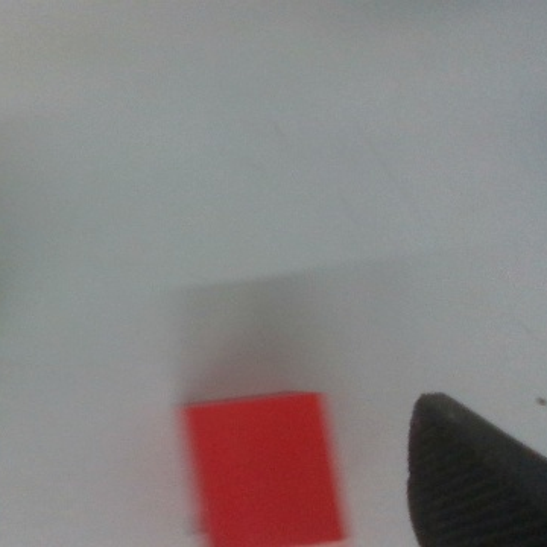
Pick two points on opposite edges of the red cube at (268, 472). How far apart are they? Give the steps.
Real span ≈ 4.8 cm
Edge pixels: (195, 482), (335, 463)
Span in the image = sqrt((335 - 195)^2 + (482 - 463)^2) = 141 px
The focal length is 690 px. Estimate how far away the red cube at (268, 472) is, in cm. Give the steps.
Depth = focal length * real span / span in the image = 690 * 4.8 / 141 = 23.5 cm
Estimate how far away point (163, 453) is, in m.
0.281
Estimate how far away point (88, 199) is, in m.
0.296
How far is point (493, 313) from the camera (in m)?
0.293
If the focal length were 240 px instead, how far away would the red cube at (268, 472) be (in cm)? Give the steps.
Depth = focal length * real span / span in the image = 240 * 4.8 / 141 = 8.2 cm
